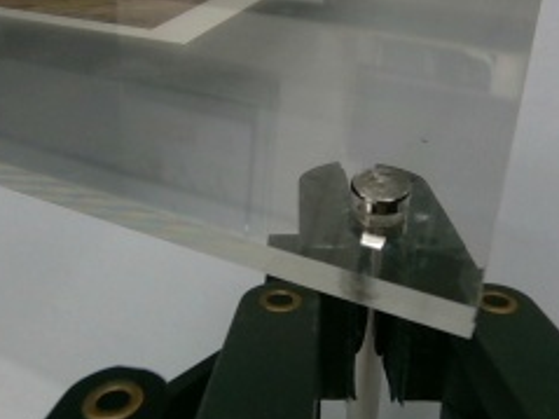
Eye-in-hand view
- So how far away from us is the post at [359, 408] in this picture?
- Approx. 8.4 centimeters.
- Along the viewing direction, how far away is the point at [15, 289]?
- Approx. 15.0 centimeters.
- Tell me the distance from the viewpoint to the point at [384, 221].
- Approx. 7.9 centimeters.
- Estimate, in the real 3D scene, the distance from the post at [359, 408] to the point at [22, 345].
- Approx. 9.7 centimeters.
